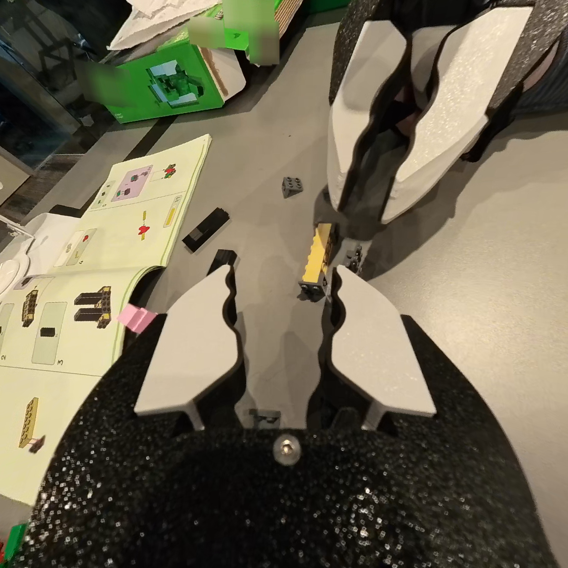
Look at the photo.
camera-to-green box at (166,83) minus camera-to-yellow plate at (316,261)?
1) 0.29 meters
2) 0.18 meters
2
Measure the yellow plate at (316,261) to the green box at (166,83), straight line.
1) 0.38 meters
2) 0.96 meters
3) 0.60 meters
1
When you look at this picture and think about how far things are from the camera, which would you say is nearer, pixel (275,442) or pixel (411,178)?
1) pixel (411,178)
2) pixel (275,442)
2
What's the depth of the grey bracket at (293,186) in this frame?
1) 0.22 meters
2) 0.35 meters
1
